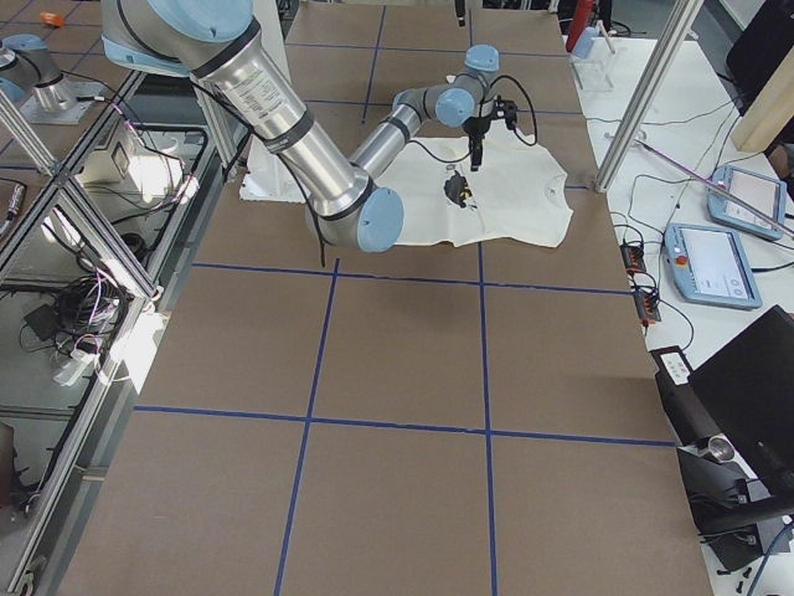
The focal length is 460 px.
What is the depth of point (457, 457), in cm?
97.5
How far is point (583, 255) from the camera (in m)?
1.294
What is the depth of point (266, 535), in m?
0.890
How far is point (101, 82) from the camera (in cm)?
179.2
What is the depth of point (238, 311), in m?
1.185
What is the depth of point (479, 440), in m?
0.995
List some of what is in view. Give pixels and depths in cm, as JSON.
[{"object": "small relay circuit board", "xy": [633, 256], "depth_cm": 137.3}, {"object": "aluminium frame post", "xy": [682, 20], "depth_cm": 101.0}, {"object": "black power adapter box", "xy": [687, 409], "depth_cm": 107.6}, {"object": "aluminium side frame", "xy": [98, 243], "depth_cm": 175.2}, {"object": "silver reacher grabber tool", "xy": [711, 184], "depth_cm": 158.2}, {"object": "clear acrylic rack", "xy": [592, 60], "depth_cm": 195.5}]
